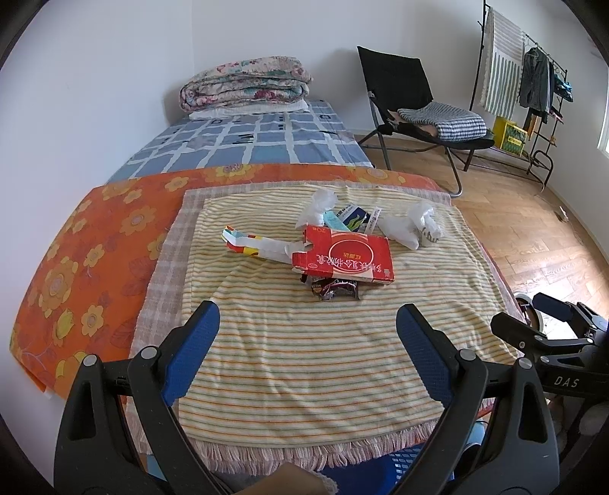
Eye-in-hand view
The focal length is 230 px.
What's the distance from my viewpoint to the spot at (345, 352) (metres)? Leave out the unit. 0.264
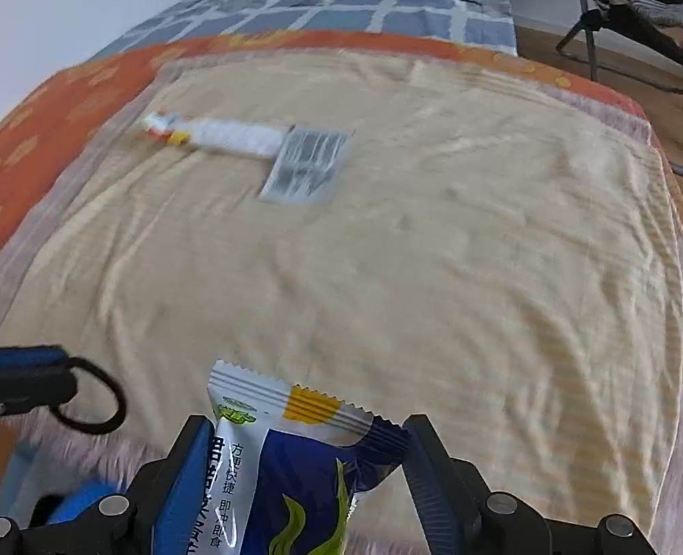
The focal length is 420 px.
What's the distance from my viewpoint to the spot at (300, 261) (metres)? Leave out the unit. 0.286
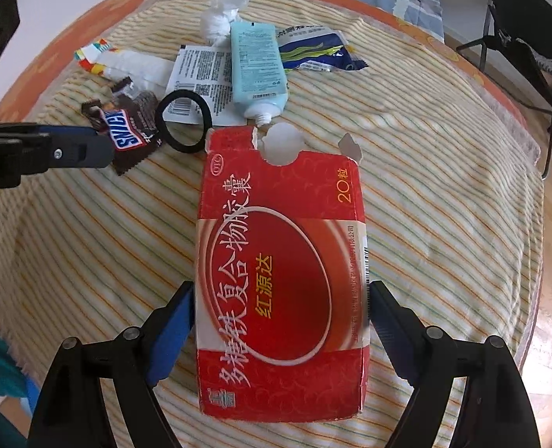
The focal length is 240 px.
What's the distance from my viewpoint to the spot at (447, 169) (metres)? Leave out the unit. 0.144
